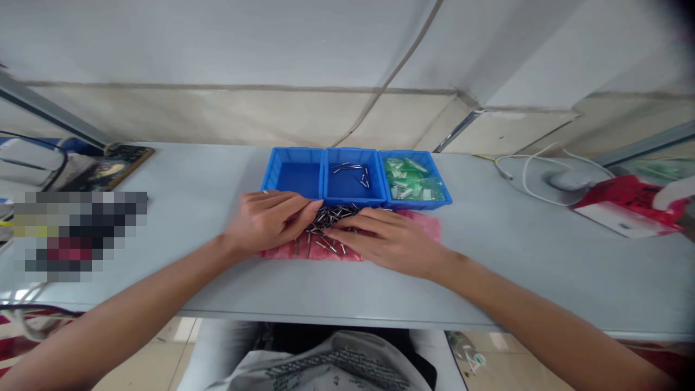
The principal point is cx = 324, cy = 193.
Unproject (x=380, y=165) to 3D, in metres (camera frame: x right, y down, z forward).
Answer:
(0.098, -0.066, 0.302)

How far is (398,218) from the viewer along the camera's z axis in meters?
0.209

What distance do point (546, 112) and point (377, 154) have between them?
30.5 centimetres

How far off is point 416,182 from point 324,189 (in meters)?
0.156

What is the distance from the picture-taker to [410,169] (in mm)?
297

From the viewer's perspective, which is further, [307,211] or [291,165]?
[291,165]

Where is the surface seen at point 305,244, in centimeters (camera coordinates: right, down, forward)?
(-2.8, 9.6, 24.5)

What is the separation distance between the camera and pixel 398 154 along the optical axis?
0.333 metres

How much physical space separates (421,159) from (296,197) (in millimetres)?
286

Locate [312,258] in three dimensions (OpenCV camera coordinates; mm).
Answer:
(-17, 119, 239)

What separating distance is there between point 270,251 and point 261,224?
108 mm

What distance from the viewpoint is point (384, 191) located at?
270 millimetres

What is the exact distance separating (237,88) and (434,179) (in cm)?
43.0

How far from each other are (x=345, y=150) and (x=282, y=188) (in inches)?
6.15

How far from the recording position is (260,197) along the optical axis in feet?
0.613

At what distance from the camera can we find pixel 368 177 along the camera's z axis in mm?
338

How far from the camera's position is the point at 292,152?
334mm

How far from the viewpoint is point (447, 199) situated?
26.4 centimetres

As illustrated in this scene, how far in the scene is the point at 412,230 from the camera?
201mm
